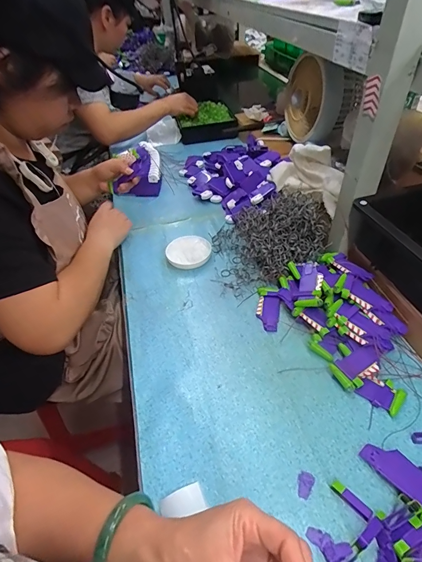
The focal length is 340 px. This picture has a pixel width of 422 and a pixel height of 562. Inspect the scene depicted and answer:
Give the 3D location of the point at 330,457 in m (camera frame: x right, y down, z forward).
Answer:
(0.145, 0.216, 0.410)

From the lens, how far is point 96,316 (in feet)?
2.25

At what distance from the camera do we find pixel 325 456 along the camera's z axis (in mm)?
411

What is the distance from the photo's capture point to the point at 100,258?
2.195 ft

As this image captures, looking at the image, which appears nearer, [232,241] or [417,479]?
[417,479]

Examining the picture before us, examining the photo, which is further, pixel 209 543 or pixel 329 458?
pixel 329 458

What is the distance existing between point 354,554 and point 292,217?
0.48m

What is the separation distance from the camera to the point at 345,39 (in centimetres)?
54.2

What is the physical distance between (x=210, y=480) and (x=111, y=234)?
48.8 centimetres

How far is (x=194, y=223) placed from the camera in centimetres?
80.1

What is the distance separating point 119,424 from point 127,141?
0.92 meters

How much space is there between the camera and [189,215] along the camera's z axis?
0.83 meters

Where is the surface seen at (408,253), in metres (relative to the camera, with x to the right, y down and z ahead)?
(0.270, -0.037, 0.461)

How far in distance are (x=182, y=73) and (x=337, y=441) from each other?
47.38 inches

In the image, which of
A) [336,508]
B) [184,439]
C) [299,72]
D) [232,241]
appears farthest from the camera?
[299,72]

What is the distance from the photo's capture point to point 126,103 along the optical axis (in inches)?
23.13

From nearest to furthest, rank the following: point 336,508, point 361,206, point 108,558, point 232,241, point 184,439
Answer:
point 108,558
point 336,508
point 184,439
point 361,206
point 232,241

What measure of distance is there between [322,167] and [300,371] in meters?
0.46

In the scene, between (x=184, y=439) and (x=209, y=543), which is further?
(x=184, y=439)

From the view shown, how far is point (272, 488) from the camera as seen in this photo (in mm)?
391

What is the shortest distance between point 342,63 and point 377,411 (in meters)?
0.55

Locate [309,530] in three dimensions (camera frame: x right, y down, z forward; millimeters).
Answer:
(105, 268, 361)

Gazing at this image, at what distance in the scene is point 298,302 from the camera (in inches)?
21.40
